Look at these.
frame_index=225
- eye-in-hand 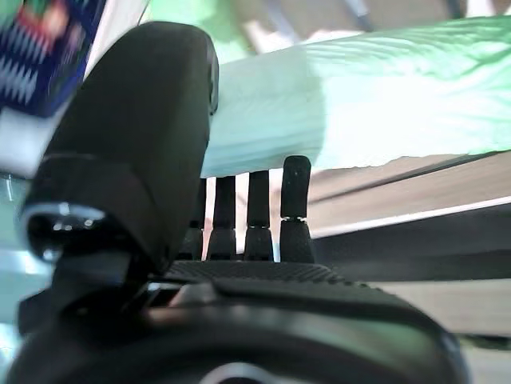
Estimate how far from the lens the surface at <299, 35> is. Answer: ~12.3 in
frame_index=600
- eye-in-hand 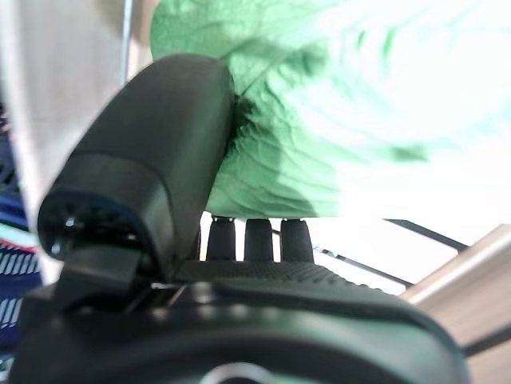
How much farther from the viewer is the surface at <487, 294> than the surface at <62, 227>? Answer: ~6.6 in
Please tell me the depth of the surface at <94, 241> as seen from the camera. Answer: ~2.1 in
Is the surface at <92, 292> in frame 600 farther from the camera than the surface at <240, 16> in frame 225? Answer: nope
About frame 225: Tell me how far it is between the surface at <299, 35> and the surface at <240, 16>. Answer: ~3.3 in
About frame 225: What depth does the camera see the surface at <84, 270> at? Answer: ~2.0 in
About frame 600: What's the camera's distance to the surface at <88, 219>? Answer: ~2.0 in
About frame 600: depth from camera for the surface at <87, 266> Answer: ~1.9 in
